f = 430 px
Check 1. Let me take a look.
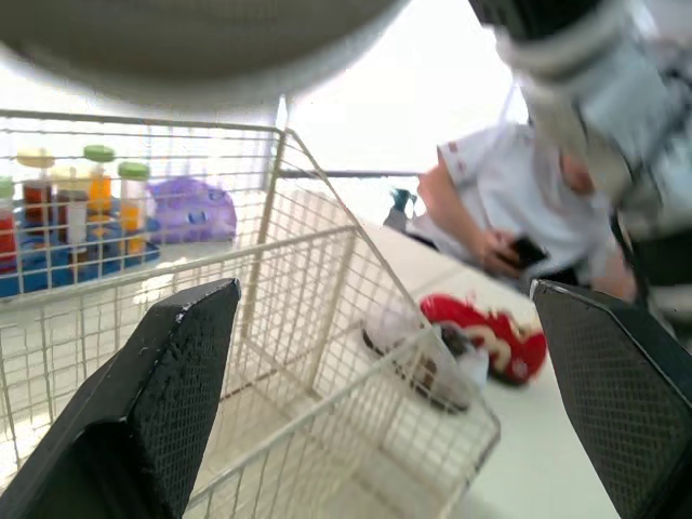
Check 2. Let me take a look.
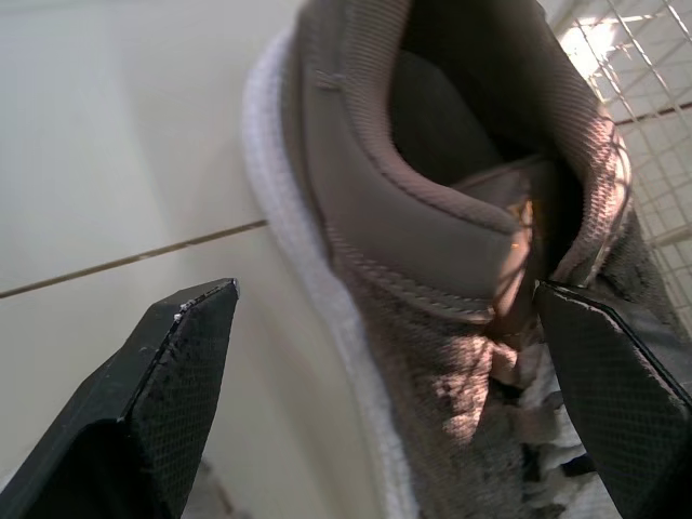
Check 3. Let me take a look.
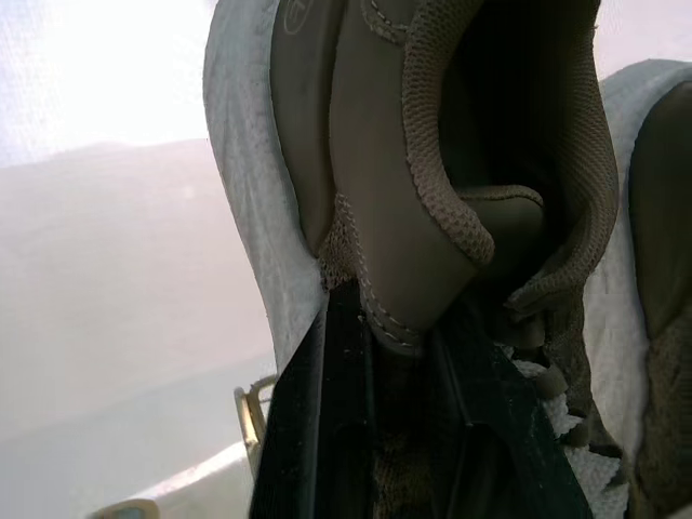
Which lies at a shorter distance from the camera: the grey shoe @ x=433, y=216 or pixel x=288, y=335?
The grey shoe @ x=433, y=216
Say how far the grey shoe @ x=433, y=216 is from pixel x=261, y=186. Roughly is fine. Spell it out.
Six centimetres
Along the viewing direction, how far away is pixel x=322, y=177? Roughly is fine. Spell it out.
Nine centimetres
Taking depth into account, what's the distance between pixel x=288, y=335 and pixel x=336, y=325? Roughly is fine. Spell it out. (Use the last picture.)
Four centimetres
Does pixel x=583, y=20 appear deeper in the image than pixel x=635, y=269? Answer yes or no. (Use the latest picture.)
No
